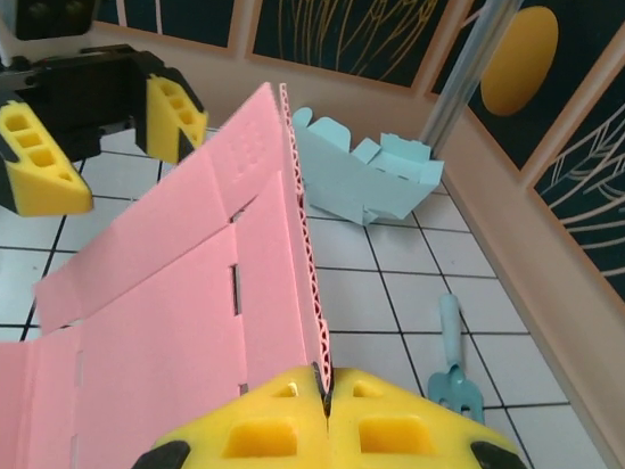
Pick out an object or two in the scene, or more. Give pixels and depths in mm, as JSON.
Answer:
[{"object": "light-blue box", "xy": [366, 171], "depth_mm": 787}]

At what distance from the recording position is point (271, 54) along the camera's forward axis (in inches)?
30.31

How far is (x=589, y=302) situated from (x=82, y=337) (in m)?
0.582

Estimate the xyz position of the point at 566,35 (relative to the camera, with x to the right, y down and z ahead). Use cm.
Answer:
(37.1, -29.0, 64.3)

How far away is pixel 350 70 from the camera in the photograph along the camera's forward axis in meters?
0.814

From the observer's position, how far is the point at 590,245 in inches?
22.70

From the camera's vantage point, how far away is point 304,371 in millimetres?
89

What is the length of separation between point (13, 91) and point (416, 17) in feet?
2.274

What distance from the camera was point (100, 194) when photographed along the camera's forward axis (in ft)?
1.910

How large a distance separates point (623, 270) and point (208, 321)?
21.57 inches

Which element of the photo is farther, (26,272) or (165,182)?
(26,272)

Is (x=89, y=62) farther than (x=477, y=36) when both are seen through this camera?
No

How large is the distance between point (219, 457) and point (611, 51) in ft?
2.303

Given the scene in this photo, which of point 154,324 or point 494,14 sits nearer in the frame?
point 154,324

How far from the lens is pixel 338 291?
0.572m

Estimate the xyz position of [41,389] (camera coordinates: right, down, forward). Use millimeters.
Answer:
(-160, 92, 266)

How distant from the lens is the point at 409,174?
0.785 metres

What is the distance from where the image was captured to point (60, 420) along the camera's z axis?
0.794 feet
